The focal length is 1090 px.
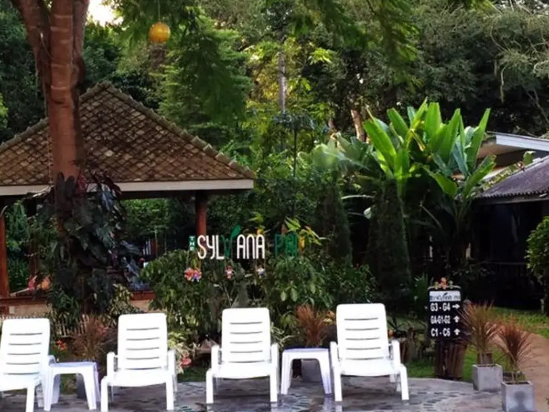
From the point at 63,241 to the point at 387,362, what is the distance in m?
4.70

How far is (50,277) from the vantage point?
1471 cm

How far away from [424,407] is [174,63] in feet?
35.5

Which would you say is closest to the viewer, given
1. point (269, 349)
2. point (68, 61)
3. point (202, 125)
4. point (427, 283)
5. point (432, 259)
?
point (269, 349)

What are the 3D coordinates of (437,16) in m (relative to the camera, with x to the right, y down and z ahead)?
(5.43, -6.38, 38.20)

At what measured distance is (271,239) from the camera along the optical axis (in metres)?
22.1

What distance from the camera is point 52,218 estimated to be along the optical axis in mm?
14743

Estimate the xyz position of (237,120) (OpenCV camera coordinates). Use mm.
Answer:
(-729, -1654, 21382)

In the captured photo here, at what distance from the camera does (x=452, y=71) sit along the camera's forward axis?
1484 inches

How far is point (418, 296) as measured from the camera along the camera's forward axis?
18.4 m

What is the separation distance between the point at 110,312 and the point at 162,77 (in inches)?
1009

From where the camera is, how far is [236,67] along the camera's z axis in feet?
101

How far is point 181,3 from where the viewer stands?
1854 cm

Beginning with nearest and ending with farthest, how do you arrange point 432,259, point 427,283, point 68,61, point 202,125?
point 68,61, point 427,283, point 432,259, point 202,125

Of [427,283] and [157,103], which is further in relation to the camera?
[157,103]

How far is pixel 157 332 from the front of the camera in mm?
12402

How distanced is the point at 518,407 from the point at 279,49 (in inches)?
864

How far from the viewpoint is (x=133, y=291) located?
15777mm

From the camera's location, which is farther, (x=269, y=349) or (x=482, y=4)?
(x=482, y=4)

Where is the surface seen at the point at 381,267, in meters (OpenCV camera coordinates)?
(1.81, 1.07, 18.94)

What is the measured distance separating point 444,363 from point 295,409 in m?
2.89

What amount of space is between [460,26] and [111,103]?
19.3 metres

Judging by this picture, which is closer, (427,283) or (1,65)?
(427,283)
